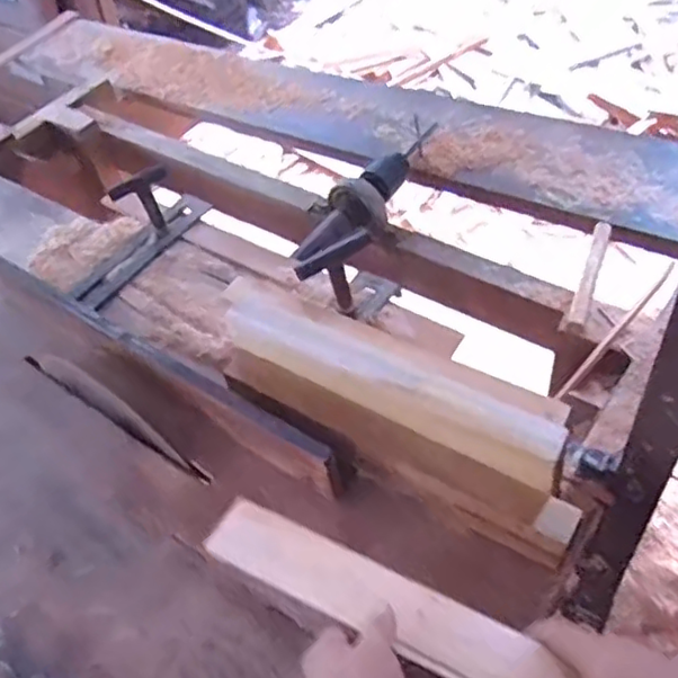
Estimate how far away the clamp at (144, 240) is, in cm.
98.3
